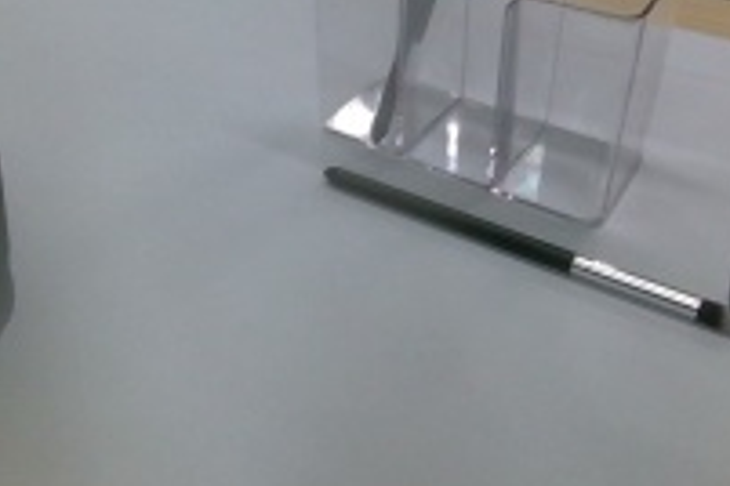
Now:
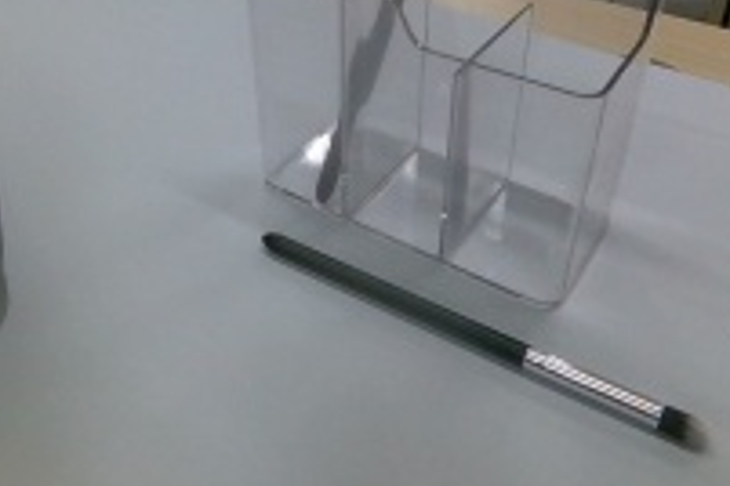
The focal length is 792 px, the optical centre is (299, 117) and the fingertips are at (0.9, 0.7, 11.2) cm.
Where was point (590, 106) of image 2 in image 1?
[629, 33]
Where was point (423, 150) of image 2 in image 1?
[467, 100]
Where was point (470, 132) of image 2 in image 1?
[517, 68]
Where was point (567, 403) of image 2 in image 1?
[612, 300]
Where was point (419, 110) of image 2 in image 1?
[464, 60]
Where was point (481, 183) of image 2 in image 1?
[524, 123]
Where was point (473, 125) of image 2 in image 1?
[520, 61]
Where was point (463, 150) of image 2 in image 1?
[511, 85]
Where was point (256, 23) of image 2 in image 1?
out of view
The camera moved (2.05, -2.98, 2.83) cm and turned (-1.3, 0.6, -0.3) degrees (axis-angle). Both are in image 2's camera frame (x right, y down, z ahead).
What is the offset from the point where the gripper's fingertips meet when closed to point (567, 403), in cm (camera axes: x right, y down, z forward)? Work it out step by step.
In image 1: (612, 300)
Lens distortion: small
With the camera's turn undone = (612, 300) rotated by (1.3, -0.6, 0.3) degrees = (600, 282)
Parallax in y = 282 - 403 = -121 px
Pixels from centre = 282 - 117 = 165 px
Depth = (focal length * move down - pixels from centre * move ahead) / parallax = (792 * (-2.98) - 165 * 2.83) / (-121) = (-2360.16 - 466.95) / (-121) = -2827.11 / (-121) = 23.4 cm
Right of the camera = (x - centre x) * depth / focal length = (567 - 299) * 23.4 / 792 = 7.9 cm
Down from the camera = (y - centre y) * depth / focal length = (403 - 117) * 23.4 / 792 = 8.4 cm
Offset = (right, down, depth) - fingertips = (7.9, 8.4, 23.4) - (0.9, 0.7, 11.2) = (7.0, 7.7, 12.2) cm
Between the fingers? no
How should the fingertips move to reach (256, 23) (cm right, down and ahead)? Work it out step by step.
In image 1: out of view, so can't triangulate
Depth by eye ≈ 28.3 cm
Right of the camera = (x - centre x) * depth / focal length = (256 - 299) * 28.3 / 792 = -1.5 cm
Down from the camera = (y - centre y) * depth / focal length = (23 - 117) * 28.3 / 792 = -3.4 cm
Offset = (right, down, depth) - fingertips = (-1.5, -3.4, 28.3) - (0.9, 0.7, 11.2) = (-2.4, -4.1, 17.1) cm
Between the fingers? no
